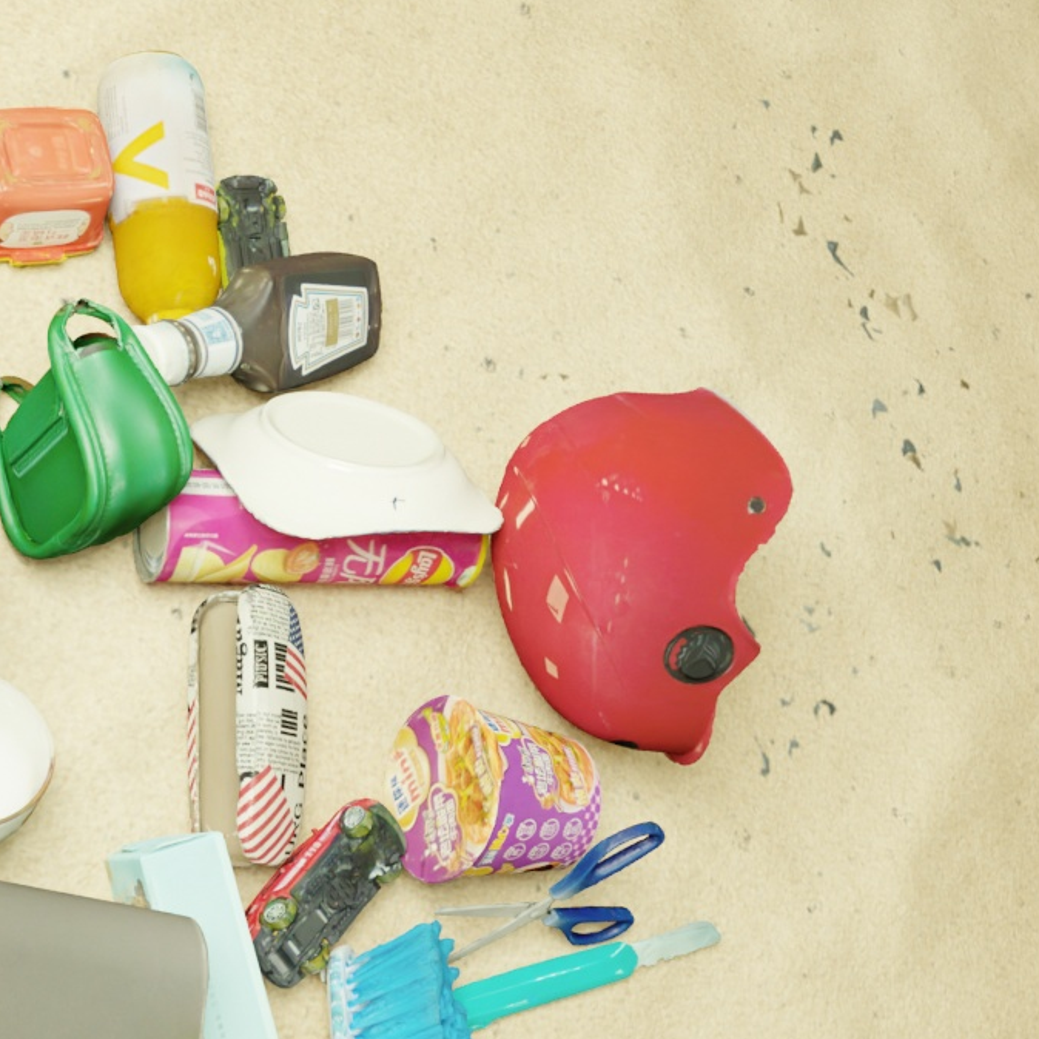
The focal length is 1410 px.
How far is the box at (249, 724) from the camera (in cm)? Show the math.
Opposite edges: (249, 585), (247, 866)
Actual size parallel to the image plane ~ 16.2 cm
Apparent size = sqrt((249 - 247)**2 + (866 - 585)**2) = 281 px
Distance from the camera = focal length * actual size / apparent size = 1410 * 16.2 / 281 = 81.3 cm
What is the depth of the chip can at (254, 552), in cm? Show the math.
Opposite edges: (135, 534), (490, 540)
Actual size parallel to the image plane ~ 21.7 cm
Apparent size = sqrt((490 - 135)**2 + (540 - 534)**2) = 355 px
Distance from the camera = focal length * actual size / apparent size = 1410 * 21.7 / 355 = 86.2 cm
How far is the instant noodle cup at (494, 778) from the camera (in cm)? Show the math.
Opposite edges: (388, 789), (600, 789)
Actual size parallel to the image plane ~ 12.9 cm
Apparent size = 600 - 388 = 212 px
Distance from the camera = focal length * actual size / apparent size = 1410 * 12.9 / 212 = 85.8 cm
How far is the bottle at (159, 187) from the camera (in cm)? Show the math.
Opposite edges: (145, 52), (175, 319)
Actual size parallel to the image plane ~ 16.6 cm
Apparent size = sqrt((175 - 145)**2 + (319 - 52)**2) = 269 px
Distance from the camera = focal length * actual size / apparent size = 1410 * 16.6 / 269 = 87.0 cm
